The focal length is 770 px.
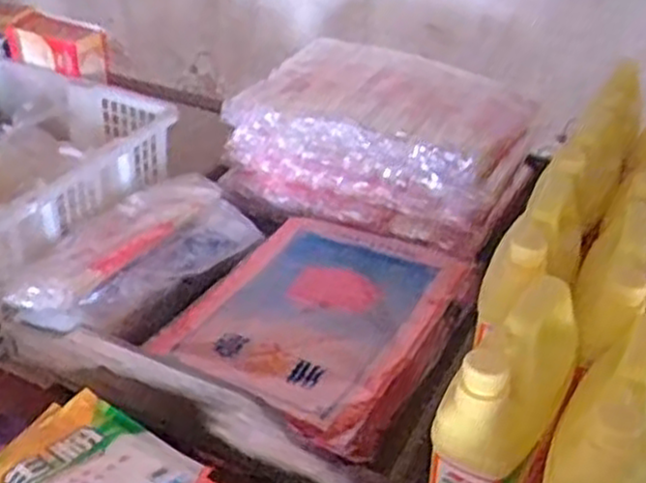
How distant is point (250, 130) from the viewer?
910mm

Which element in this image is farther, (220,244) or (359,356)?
(220,244)

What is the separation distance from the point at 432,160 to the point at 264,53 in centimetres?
96.8

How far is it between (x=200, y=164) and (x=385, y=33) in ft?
1.37

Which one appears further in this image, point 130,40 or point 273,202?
point 130,40

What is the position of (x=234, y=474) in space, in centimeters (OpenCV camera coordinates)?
(-7.8, 20.7, 68.2)

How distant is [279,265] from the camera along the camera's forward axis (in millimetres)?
809

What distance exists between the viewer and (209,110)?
114.7 cm

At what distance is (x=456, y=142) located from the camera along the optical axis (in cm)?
80.3

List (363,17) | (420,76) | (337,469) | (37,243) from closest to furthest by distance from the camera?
(337,469) < (37,243) < (420,76) < (363,17)

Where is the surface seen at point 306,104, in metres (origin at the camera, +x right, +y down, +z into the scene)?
(-0.019, -0.153, 0.860)

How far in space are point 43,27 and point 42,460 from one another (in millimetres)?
592

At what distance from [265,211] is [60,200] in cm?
24.8

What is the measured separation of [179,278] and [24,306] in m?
0.15

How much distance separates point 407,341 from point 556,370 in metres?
0.19

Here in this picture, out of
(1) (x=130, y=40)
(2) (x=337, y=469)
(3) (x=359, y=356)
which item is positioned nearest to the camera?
(2) (x=337, y=469)

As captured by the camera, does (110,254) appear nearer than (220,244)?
Yes

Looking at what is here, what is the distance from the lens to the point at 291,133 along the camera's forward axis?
0.88 meters

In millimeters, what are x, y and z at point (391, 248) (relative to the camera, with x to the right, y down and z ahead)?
(72, 8, 819)

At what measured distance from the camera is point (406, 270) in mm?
793

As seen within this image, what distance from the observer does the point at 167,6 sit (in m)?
1.79

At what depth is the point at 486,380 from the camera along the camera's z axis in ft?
1.54

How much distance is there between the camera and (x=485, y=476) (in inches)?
19.60
